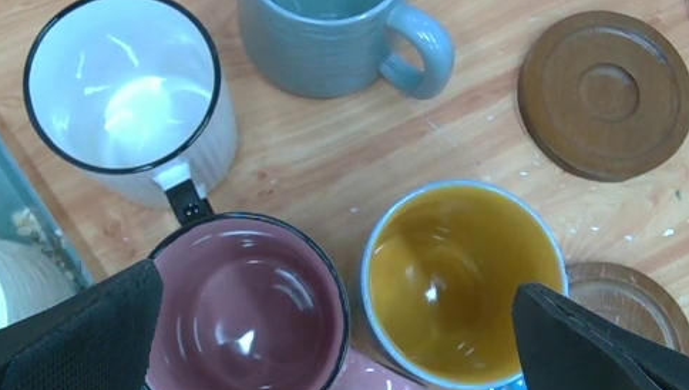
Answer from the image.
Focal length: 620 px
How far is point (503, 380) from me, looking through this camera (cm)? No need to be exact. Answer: That's 24cm.
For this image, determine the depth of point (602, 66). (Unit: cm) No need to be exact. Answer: Roughly 39cm.
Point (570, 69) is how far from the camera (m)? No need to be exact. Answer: The camera is 0.39m from point (570, 69).
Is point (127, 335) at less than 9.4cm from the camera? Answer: no
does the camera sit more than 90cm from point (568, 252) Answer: no
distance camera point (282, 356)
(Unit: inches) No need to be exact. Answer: 13in.
